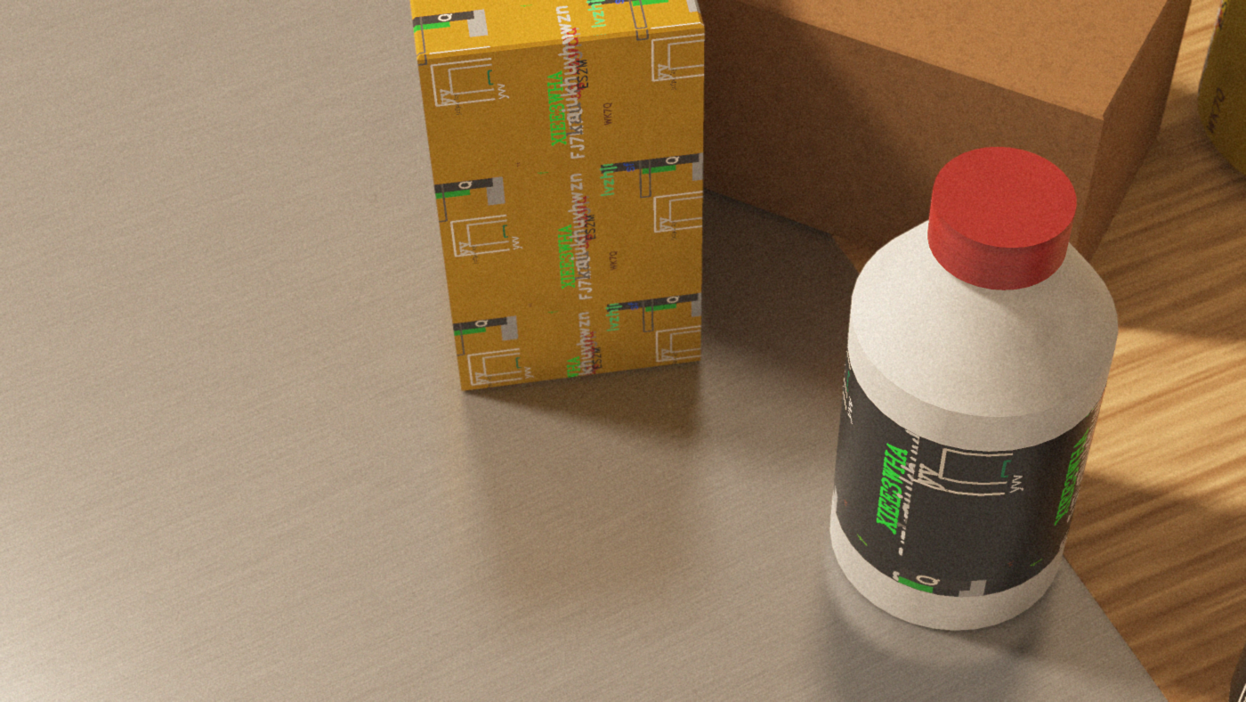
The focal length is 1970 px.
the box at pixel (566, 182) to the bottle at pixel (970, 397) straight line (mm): 121
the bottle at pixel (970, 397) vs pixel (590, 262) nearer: bottle at pixel (970, 397)
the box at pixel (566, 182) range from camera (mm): 488
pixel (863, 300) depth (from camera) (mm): 443
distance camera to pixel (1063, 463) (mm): 448
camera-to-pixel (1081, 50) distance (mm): 514
